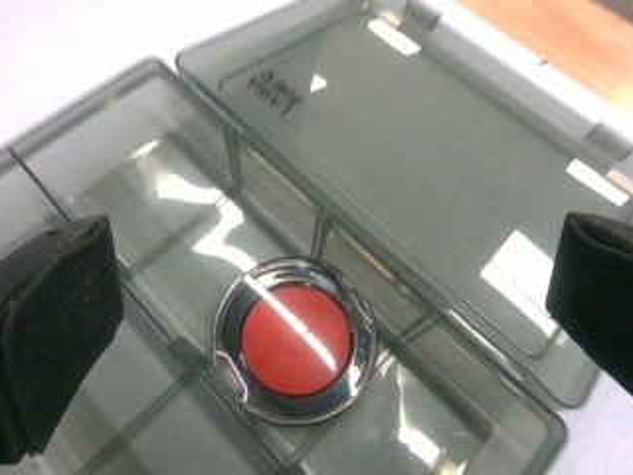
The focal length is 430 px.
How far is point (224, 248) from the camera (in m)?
0.18
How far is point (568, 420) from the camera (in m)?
0.16
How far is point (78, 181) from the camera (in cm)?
19.5
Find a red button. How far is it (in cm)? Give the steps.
Pixel: (295, 333)
Endpoints: (242, 340), (351, 340)
Apparent size = 351 - 242 = 109 px
True size ~ 4.1 cm
Distance from the camera = focal length * true size / apparent size = 430 * 4.1 / 109 = 16.2 cm
